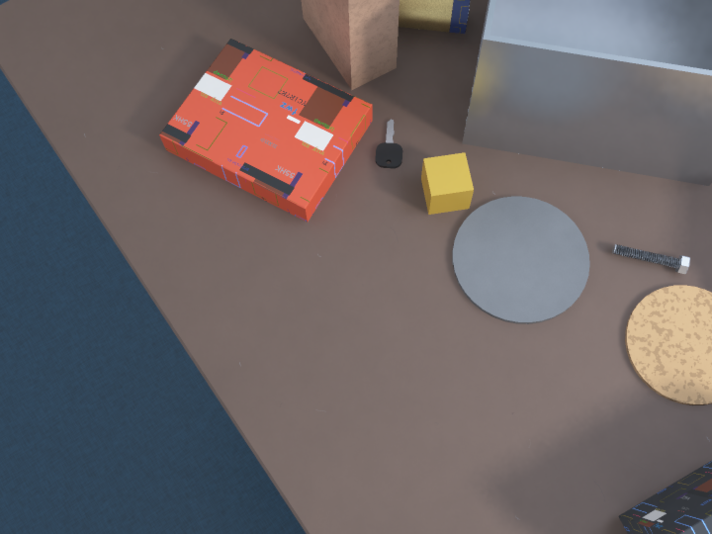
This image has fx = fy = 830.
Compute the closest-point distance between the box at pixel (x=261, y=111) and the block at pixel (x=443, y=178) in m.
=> 0.059 meters
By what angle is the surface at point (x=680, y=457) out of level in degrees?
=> 0°
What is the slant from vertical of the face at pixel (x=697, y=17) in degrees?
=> 90°
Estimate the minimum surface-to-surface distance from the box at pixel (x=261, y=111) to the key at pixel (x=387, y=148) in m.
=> 0.012 meters
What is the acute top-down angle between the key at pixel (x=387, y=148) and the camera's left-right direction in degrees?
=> 85°
